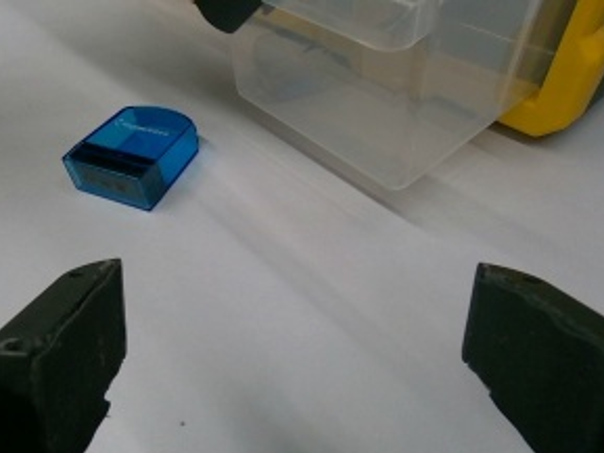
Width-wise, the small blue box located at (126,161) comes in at 6.1 cm.
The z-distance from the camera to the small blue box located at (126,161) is 22.6 cm.
